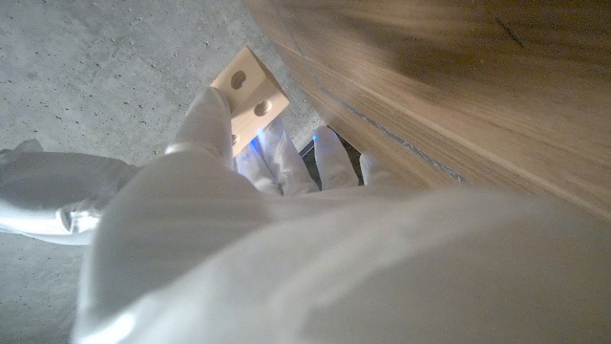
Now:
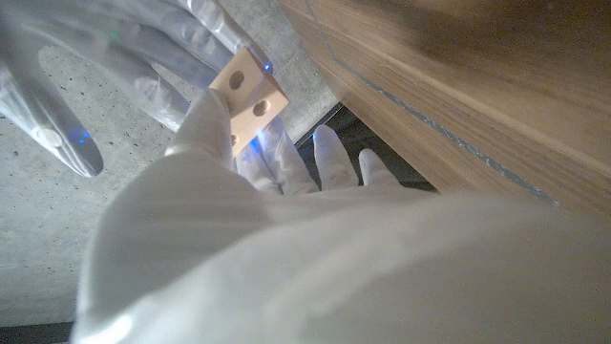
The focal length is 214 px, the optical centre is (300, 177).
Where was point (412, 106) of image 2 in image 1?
[392, 131]
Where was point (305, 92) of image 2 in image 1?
[295, 117]
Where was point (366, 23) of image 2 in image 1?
[347, 61]
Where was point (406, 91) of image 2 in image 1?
[385, 118]
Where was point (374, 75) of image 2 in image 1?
[357, 104]
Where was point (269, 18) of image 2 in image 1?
[260, 52]
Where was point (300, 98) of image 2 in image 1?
[290, 123]
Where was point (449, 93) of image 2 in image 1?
[420, 121]
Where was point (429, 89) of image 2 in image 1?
[404, 117]
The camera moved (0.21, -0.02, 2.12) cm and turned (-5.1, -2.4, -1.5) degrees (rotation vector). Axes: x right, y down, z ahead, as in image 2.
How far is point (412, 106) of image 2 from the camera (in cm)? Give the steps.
In image 1: (392, 131)
Lens distortion: small
Corrected for the turn = (392, 131) rotated by (5.1, 2.4, 1.5) degrees = (407, 112)
Shift in y = 112 - 106 = 6 px, too small to triangulate
Depth by eye ≈ 30.2 cm
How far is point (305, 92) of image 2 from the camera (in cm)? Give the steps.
In image 1: (295, 117)
Lens distortion: small, but non-square pixels can throw off triangulation
Depth by eye ≈ 77.4 cm
